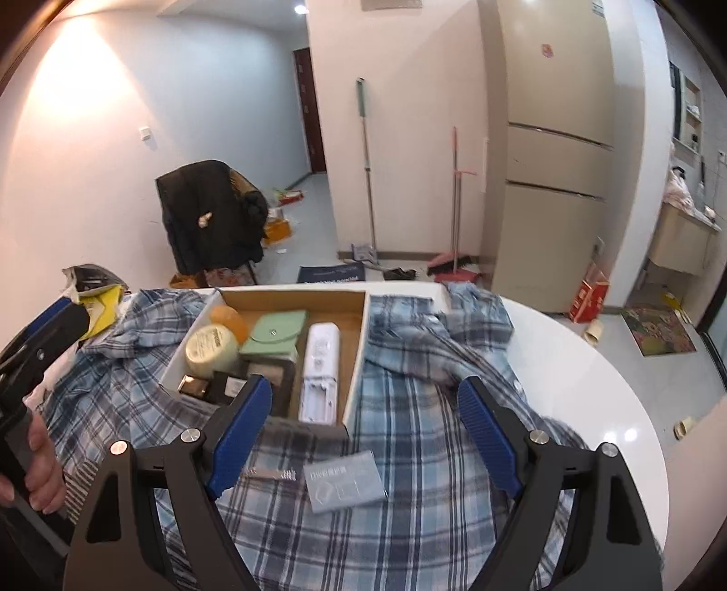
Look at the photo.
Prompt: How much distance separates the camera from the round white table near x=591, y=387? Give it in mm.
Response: 250mm.

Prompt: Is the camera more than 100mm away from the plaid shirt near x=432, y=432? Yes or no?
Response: Yes.

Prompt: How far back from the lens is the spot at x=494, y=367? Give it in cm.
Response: 25.3cm.

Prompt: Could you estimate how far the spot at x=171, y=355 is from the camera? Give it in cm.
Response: 36.0cm.

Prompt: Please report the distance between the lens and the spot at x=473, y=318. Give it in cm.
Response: 32.0cm.

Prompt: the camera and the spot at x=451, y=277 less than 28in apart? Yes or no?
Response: No.

